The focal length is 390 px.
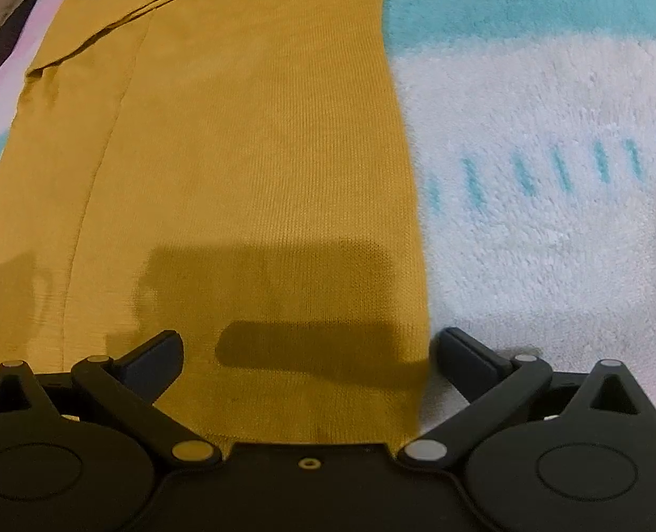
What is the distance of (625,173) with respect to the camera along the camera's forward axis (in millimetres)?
124

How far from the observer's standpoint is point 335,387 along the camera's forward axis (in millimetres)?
136

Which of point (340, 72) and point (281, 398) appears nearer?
point (281, 398)

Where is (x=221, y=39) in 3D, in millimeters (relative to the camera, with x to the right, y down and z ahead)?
(-67, -143, 216)

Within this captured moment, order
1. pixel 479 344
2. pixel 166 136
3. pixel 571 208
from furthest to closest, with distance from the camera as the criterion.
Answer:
pixel 166 136, pixel 571 208, pixel 479 344

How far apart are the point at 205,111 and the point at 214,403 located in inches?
5.86

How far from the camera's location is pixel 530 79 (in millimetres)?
148

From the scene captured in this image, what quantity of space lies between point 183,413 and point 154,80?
8.19 inches

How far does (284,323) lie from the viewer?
149 millimetres

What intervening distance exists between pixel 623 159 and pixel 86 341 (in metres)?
0.27

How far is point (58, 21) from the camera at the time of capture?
13.07 inches

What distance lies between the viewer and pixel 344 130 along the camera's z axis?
6.47 inches

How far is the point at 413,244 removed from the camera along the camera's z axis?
14.2 cm

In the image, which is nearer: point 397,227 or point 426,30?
point 397,227

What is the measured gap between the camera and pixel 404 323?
13.5 centimetres

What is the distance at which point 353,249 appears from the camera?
0.486 ft

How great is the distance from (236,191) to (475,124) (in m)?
0.11

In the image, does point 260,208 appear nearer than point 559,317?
No

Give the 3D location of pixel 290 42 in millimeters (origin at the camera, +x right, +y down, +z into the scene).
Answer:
(-20, -123, 194)

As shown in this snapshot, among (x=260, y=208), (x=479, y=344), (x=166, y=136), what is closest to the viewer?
(x=479, y=344)

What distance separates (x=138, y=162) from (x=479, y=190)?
0.589 feet

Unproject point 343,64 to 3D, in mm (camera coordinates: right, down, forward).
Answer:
(8, -98, 176)

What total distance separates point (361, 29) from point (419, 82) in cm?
5.0
